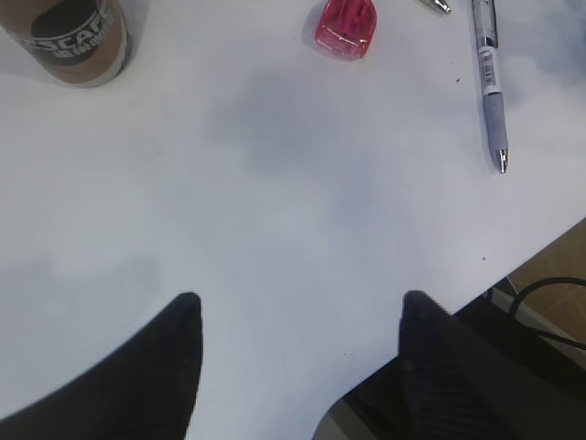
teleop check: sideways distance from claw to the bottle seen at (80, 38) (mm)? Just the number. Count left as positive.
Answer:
+112
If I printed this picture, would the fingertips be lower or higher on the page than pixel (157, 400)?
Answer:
Higher
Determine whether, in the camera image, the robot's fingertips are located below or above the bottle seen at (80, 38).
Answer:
Below
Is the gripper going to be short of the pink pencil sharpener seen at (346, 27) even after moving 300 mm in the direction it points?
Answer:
No
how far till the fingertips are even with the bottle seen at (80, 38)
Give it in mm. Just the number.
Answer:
146
